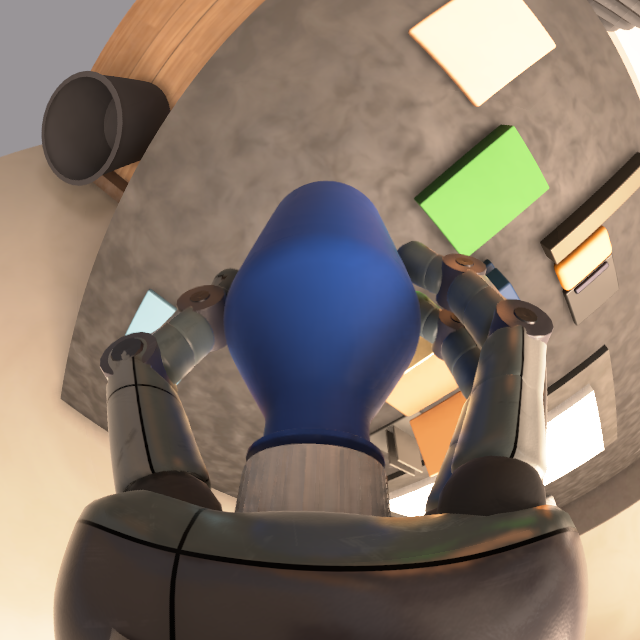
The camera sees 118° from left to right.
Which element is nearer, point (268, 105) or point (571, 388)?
point (268, 105)

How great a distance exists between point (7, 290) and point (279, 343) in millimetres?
980

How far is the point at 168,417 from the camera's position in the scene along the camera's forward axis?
63 mm

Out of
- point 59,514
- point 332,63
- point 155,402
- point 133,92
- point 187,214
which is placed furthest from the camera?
point 133,92

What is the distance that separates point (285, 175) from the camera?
284 millimetres

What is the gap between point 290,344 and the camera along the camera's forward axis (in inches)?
2.92

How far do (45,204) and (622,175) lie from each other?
151.2 cm

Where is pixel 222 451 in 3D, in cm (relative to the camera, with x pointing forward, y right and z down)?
(59.2, -20.6, 27.7)

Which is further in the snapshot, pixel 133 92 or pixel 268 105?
pixel 133 92

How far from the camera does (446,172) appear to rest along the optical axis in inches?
10.45

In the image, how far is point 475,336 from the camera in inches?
3.26

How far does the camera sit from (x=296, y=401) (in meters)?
0.067

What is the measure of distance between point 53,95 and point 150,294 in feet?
3.277

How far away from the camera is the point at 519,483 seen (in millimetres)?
35

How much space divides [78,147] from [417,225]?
1306 millimetres

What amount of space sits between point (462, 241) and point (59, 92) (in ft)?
4.134

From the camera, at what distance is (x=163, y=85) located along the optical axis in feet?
2.877

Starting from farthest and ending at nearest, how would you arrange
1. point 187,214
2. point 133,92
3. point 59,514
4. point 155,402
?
point 133,92, point 59,514, point 187,214, point 155,402

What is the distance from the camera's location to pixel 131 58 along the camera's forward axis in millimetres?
782

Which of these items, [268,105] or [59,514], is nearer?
[268,105]

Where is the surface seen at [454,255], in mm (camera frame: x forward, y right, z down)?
(102, 48, -23)

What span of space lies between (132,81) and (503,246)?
1.212 m

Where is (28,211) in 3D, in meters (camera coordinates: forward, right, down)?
(0.694, -1.021, -0.380)
